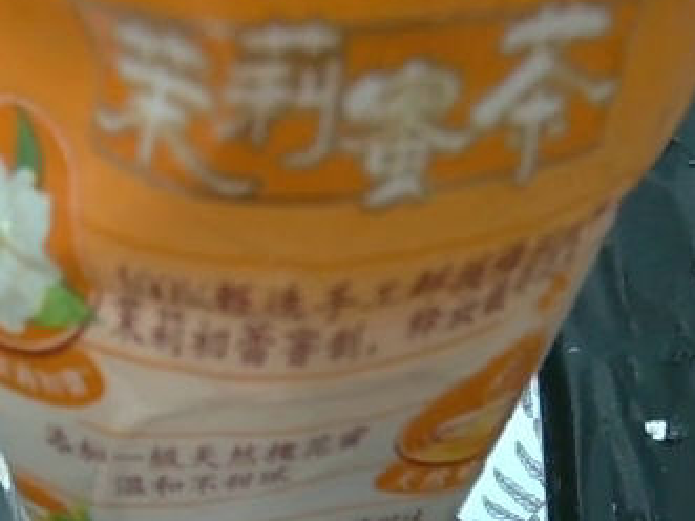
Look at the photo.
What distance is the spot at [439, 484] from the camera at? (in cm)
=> 6.1cm
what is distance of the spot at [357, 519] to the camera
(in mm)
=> 60mm
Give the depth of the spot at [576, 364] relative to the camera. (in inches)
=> 9.3in
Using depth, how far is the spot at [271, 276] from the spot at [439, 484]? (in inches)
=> 1.1in
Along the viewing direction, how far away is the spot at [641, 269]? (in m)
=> 0.253m
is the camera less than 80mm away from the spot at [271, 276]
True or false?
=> true
